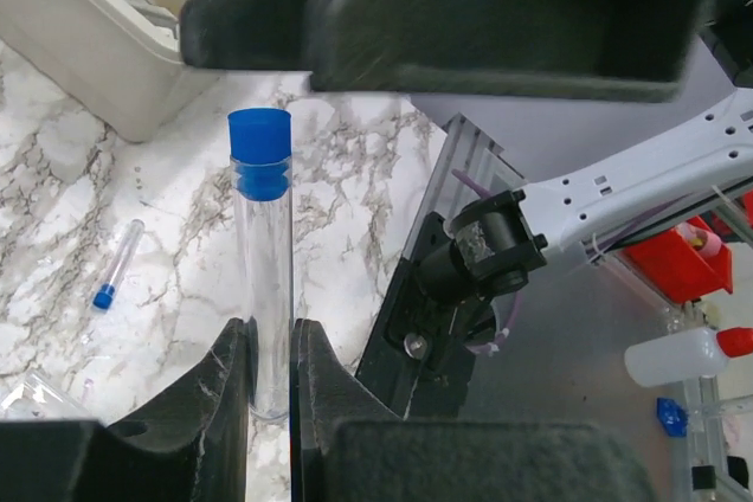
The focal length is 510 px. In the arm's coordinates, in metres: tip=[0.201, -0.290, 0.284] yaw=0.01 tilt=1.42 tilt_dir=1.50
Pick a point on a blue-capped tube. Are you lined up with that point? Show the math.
Blue-capped tube: pixel (257, 124)
Spot straight below the gripper: (113, 466)
Gap right in the picture ≈ -0.032 m, ignoring height (the point only appears right of the landing spot because of the viewpoint)
Gap up in the picture ≈ 0.015 m
Picture right, in the arm's axes = (cos(yaw), sin(yaw)) = (cos(0.01), sin(0.01)) = (1.000, 0.010)
Picture up, in the arm's axes = (-sin(yaw), cos(yaw)) = (-0.010, 1.000)
Move = gap right * picture right + gap up * picture up = -0.032 * (1.000, 0.010) + 0.015 * (-0.010, 1.000) = (-0.032, 0.015) m
New position = tip + move = (0.201, -0.290) + (-0.032, 0.015) = (0.169, -0.275) m
Length of the move = sqrt((-0.032)^2 + 0.015^2) = 0.035 m
Lined up (within 0.02 m)? 0.035 >= 0.02, so no
